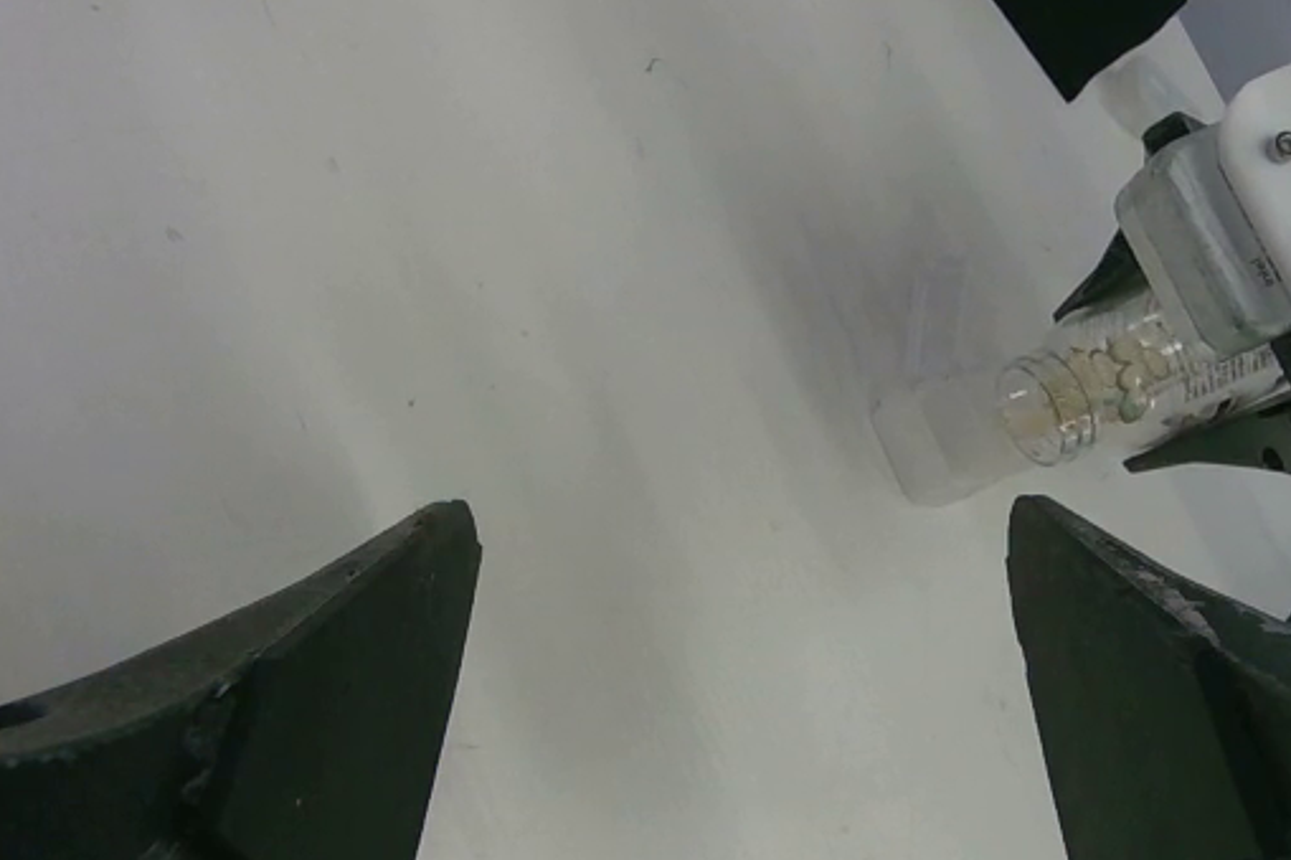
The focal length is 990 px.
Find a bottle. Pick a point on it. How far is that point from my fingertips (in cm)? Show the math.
Where the fingertips would meet: at (737, 519), depth ≈ 14.9 cm
Bottle: at (1112, 381), depth ≈ 30.0 cm
Ahead = object depth - fingertip depth = 30.0 - 14.9 = 15.1 cm
Right of the fingertips ≈ 11.1 cm
Down from the fingertips ≈ -2.2 cm
Total distance = sqrt(ahead^2 + right^2 + down^2) = sqrt(15.1^2 + 11.1^2 + (-2.2)^2) = 18.9 cm
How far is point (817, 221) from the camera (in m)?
0.353
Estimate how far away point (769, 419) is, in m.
0.304
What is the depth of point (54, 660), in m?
0.175
